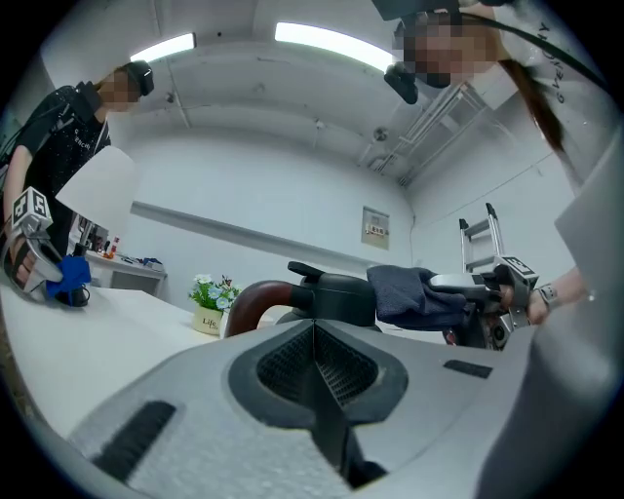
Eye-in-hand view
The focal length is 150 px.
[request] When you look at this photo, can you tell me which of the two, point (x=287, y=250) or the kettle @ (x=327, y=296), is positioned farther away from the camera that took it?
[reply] point (x=287, y=250)
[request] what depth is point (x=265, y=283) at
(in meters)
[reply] 0.117 meters
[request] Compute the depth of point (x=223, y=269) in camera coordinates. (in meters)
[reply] 1.478 meters
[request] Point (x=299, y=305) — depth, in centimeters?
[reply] 13.3 centimeters
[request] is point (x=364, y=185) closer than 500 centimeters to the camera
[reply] yes
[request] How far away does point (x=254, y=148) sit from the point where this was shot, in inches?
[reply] 72.4 inches
